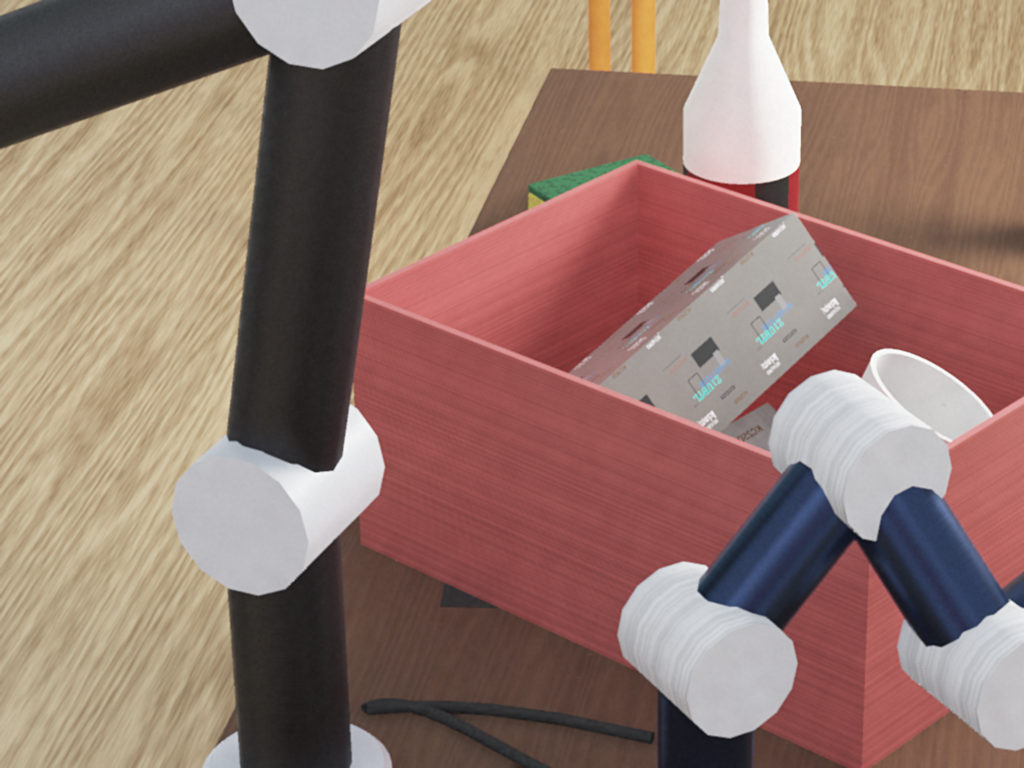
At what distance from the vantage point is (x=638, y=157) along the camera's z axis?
2.340 metres

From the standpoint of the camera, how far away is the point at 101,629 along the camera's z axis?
9.826 feet

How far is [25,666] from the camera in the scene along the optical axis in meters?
2.938

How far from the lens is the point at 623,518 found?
5.696 ft

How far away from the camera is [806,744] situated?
1699mm

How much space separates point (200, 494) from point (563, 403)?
0.279m

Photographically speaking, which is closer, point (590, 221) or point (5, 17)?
point (5, 17)

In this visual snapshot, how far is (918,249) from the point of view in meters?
2.277

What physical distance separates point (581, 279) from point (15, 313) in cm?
175.2

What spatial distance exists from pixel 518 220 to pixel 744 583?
53.5cm

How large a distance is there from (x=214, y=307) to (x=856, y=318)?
1.806 metres

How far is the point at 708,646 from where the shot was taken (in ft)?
4.635

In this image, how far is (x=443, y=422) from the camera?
1814 millimetres

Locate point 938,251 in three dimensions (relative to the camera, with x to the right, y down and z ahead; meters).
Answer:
(0.311, -0.097, 2.273)

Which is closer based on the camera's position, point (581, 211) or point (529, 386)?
point (529, 386)

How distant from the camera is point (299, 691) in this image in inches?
62.24

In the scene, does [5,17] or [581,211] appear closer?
[5,17]

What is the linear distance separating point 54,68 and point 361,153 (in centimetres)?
14.6

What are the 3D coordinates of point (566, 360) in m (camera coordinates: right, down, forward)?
(0.035, -0.015, 2.001)

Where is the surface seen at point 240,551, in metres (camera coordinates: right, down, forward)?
(-0.133, 0.082, 1.534)

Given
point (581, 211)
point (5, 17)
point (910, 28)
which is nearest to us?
point (5, 17)

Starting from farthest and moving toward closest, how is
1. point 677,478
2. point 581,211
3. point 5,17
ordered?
point 581,211, point 677,478, point 5,17

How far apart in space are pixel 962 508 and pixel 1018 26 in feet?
9.261
